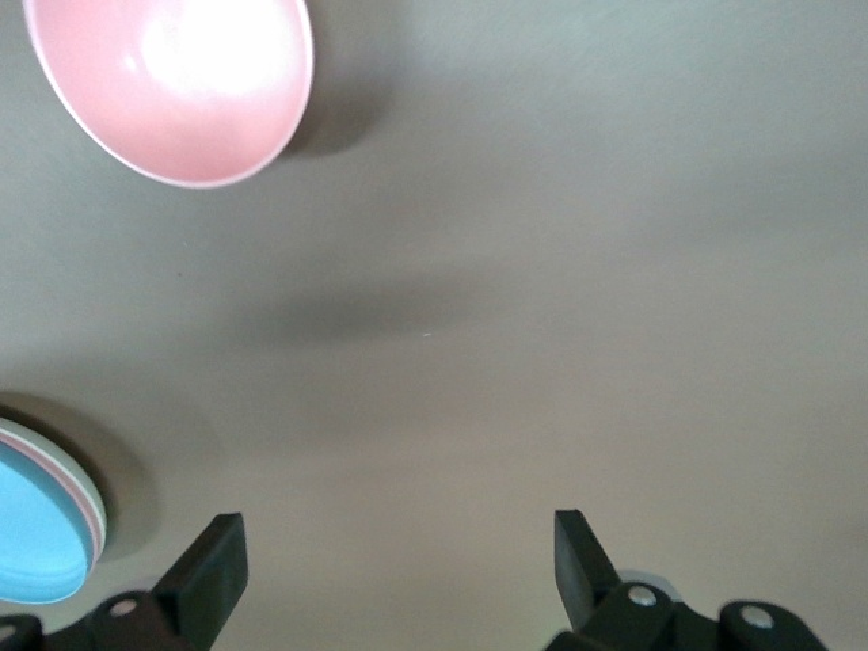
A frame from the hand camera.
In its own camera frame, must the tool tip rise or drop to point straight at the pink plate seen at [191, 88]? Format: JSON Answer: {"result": "up"}
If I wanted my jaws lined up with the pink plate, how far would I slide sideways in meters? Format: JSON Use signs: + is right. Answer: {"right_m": -0.132}
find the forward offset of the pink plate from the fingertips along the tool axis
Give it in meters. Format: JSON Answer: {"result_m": 0.165}
